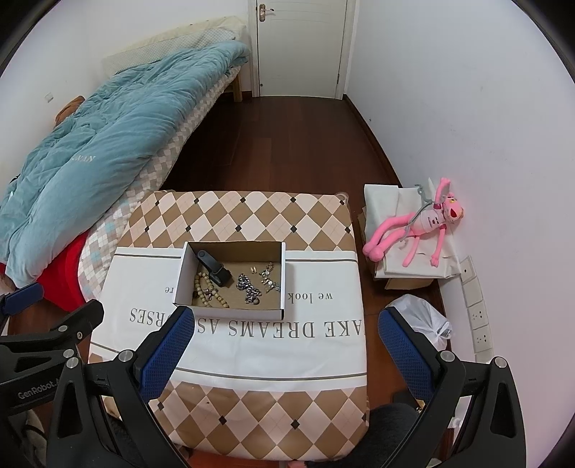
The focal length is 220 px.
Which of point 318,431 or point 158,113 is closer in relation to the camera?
point 318,431

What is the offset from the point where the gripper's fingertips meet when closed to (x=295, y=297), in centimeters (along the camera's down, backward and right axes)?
(6.0, -27.3, 1.7)

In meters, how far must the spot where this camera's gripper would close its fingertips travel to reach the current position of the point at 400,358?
0.07

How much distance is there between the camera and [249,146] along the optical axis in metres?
1.40

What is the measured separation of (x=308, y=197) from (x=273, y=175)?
77.4 cm

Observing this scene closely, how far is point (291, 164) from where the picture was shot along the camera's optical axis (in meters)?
1.30

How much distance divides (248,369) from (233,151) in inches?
53.90

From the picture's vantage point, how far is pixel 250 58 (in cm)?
153.2

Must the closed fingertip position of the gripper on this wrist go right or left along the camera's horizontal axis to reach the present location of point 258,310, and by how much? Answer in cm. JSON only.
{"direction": "left", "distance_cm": 4.2}

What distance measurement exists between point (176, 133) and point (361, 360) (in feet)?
3.11

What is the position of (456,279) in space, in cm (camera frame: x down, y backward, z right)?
(13.6, -67.2, 66.8)

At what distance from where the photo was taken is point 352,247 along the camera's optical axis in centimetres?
46.2

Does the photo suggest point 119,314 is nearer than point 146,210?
Yes

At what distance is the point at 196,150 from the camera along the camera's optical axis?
4.517 feet

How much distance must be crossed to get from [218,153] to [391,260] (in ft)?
4.05

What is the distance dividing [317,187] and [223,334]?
1.01m

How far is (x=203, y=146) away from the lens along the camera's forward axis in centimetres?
140.0

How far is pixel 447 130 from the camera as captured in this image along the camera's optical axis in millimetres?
636

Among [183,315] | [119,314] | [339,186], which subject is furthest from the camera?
[339,186]

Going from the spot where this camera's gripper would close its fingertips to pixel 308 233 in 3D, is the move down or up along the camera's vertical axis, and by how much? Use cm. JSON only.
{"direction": "up", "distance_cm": 6.1}

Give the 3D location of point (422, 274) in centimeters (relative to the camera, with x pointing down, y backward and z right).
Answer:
(10.9, -69.4, 49.9)

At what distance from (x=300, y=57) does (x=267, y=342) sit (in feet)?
7.49

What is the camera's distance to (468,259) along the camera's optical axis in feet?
1.98

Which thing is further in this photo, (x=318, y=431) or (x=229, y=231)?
(x=229, y=231)

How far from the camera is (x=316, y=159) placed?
133.8cm

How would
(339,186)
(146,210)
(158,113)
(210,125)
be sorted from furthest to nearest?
(210,125), (339,186), (158,113), (146,210)

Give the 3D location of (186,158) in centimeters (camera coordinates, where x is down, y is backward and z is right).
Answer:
(-59.1, -132.9, -68.1)
